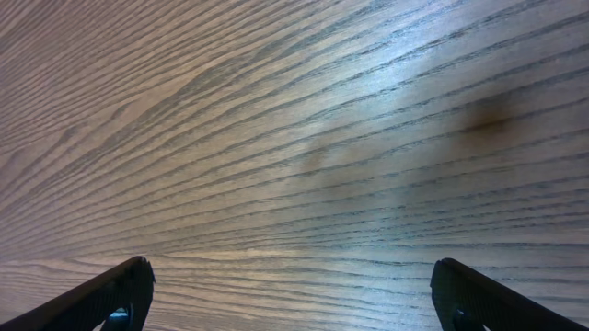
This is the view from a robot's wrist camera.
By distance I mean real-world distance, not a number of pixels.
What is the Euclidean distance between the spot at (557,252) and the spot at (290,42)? The spot at (290,42) lies at a distance from the spot at (557,252) of about 15.8 centimeters.
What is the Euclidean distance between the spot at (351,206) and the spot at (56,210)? The spot at (56,210) lies at a distance from the spot at (351,206) of about 29.7 centimeters.
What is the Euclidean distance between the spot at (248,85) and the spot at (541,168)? The spot at (541,168) lies at a distance from the spot at (248,85) of about 14.6 centimeters.
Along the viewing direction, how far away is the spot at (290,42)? The spot at (290,42) appears at a camera distance of 15.6 centimeters.
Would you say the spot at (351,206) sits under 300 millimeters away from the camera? yep
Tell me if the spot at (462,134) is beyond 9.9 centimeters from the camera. yep
